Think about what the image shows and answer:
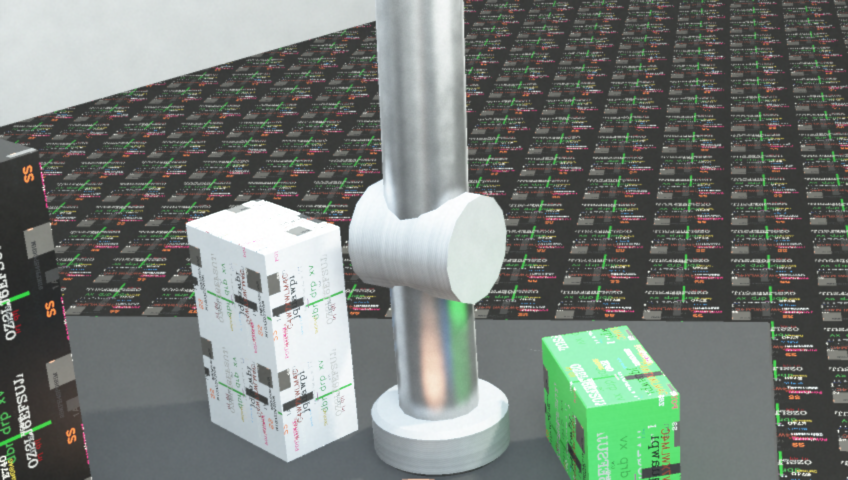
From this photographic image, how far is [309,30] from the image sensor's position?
16.298 feet

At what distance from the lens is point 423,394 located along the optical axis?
3.710 feet

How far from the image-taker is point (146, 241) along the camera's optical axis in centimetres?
342.0

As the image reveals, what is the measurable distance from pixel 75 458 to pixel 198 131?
317.2cm

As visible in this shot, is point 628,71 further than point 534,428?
Yes

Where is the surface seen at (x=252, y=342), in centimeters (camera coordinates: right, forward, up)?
(-12.2, 115.4, -7.3)

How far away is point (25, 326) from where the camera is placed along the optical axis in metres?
0.97

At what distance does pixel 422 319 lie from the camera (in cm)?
110.9

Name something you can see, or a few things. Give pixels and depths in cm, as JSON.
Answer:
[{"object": "box", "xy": [609, 408], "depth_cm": 104.7}]

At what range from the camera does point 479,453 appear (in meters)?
1.13

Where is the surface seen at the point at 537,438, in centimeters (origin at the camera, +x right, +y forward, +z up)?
(8.2, 117.5, -14.4)

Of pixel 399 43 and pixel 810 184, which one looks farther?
pixel 810 184

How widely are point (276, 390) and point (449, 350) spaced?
0.13 m

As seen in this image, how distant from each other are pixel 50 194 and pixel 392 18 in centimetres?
283.6

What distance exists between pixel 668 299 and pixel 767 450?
1830 mm

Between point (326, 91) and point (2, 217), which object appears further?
point (326, 91)

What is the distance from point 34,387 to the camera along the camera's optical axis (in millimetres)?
985

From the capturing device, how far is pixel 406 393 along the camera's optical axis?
1140 mm
